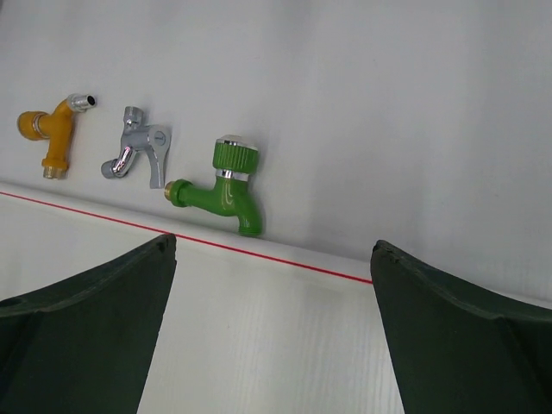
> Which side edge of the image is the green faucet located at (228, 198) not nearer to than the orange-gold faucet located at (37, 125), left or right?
left
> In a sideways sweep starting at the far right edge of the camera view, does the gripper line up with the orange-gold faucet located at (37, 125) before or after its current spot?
after
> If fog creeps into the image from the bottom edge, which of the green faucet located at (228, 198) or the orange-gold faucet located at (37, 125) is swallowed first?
the green faucet
